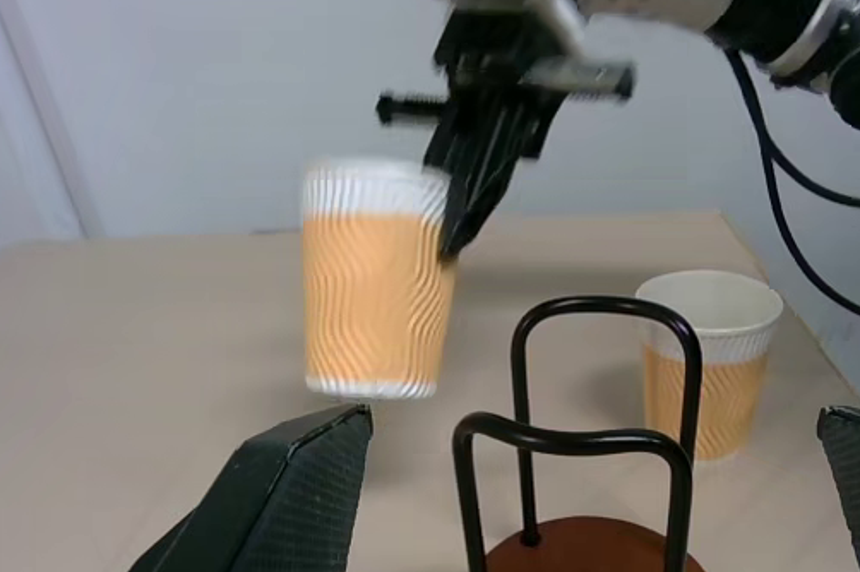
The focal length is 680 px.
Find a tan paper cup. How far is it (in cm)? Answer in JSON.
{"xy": [379, 290], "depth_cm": 28.3}
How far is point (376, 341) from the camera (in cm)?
28.7
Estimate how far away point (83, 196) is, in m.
0.879
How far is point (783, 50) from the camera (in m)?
0.336
